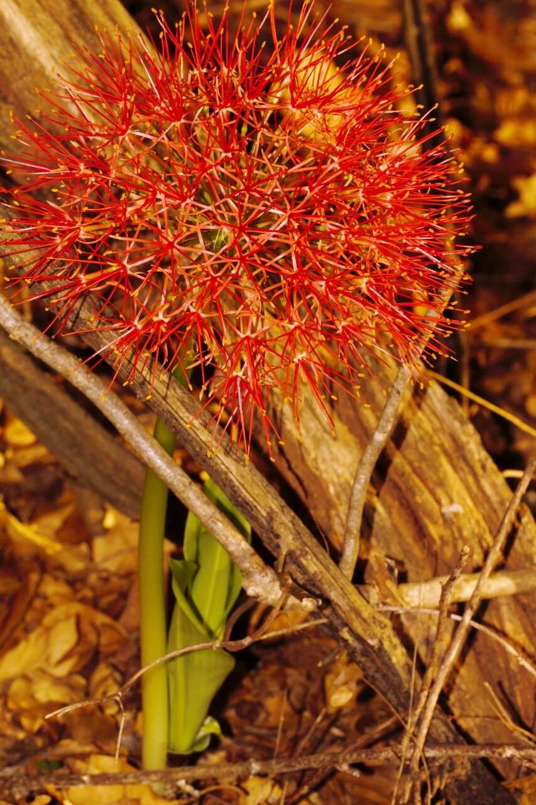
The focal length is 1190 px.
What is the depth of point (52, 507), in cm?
64.2
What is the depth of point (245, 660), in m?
0.58
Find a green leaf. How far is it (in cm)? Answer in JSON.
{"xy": [191, 683], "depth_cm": 49.8}
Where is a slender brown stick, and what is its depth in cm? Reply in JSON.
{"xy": [472, 607], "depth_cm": 47.3}
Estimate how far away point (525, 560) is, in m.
0.52
